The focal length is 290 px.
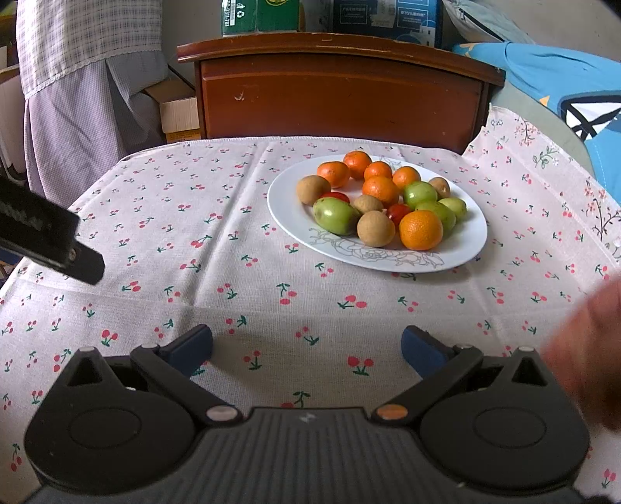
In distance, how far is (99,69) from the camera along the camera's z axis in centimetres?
35.7

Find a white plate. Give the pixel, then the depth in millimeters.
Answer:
(462, 248), 201 millimeters

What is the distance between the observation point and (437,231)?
7.47 inches

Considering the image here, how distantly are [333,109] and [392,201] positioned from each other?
224 millimetres

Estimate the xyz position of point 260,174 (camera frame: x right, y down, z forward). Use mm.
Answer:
(-52, -96, 310)

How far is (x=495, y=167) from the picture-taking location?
0.327 meters

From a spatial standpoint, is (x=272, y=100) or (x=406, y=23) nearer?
(x=272, y=100)

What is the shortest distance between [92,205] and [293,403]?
0.312m

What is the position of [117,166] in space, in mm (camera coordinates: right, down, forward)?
(-293, -146, 359)

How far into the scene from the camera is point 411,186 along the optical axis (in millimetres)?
241

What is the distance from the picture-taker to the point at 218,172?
1.057 feet

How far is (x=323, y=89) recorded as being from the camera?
357mm

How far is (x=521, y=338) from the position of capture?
5.72 inches

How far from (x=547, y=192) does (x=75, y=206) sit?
55.9 cm

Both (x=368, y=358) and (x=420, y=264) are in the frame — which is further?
(x=420, y=264)

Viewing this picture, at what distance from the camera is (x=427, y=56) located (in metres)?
0.295

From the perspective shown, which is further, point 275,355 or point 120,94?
point 120,94

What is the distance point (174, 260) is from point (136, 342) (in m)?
0.076

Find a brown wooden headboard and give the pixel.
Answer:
(342, 89)
